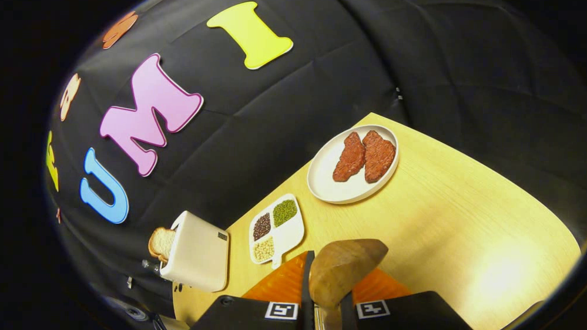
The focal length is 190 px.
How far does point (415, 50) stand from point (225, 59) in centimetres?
60.5

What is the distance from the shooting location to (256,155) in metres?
0.597

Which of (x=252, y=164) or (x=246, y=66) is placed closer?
(x=246, y=66)

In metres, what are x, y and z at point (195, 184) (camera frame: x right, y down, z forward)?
(-0.334, 0.071, 0.571)

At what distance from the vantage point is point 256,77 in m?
0.511

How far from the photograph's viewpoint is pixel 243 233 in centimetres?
47.5

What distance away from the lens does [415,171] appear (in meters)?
0.259

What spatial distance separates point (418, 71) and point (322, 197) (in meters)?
0.592

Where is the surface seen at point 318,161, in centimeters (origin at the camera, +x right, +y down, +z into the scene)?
(5.7, -0.9, 43.7)

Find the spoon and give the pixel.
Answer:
(342, 269)

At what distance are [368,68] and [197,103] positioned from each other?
1.991ft

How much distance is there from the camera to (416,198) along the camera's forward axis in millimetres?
227

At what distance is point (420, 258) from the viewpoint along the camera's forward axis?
0.542 ft

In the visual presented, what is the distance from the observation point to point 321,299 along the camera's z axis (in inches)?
2.78

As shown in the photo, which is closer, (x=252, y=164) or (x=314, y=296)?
(x=314, y=296)

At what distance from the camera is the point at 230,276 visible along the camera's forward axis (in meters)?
0.378

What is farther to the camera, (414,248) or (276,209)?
(276,209)

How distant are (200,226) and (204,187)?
18.1 centimetres
